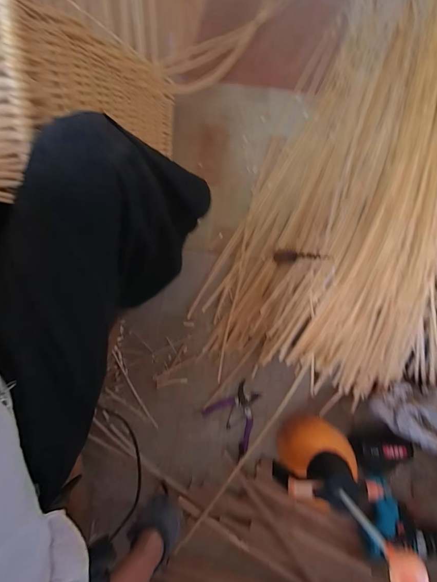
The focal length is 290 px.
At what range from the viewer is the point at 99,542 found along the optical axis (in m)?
0.412

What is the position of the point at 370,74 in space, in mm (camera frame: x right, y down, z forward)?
(466, -661, 785)

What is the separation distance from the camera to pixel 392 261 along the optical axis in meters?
0.624

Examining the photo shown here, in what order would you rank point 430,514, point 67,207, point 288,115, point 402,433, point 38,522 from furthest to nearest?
1. point 288,115
2. point 430,514
3. point 402,433
4. point 67,207
5. point 38,522

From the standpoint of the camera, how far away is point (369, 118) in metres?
0.749

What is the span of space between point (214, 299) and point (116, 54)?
0.524 m

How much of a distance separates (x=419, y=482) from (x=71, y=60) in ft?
3.257

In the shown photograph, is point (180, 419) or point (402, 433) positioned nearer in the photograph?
point (402, 433)

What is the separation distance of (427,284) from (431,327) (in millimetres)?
96

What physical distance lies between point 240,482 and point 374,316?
45.2 cm

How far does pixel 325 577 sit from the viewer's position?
1.895ft

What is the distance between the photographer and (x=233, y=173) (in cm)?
82.4

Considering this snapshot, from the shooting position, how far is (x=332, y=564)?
1.905ft

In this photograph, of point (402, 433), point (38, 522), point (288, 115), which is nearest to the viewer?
point (38, 522)

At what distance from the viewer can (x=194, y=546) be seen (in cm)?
62.2

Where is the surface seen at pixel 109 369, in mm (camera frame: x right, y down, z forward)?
(-243, 175, 727)

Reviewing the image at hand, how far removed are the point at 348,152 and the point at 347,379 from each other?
1.955 ft

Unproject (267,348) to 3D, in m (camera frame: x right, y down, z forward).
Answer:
(0.110, 0.114, 0.599)

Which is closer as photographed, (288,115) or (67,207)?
(67,207)

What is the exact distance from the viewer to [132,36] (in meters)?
0.703

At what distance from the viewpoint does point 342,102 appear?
79.7 cm

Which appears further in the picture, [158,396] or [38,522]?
[158,396]

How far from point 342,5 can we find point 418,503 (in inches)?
57.55
